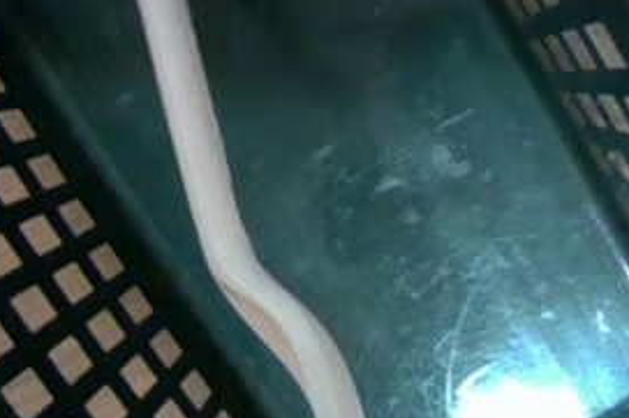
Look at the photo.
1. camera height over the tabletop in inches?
7.3 inches.
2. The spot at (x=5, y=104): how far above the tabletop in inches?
0.7 inches.
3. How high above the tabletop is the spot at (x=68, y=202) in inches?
0.7 inches.
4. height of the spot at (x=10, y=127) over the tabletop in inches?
0.7 inches.
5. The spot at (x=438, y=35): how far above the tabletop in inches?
0.0 inches.
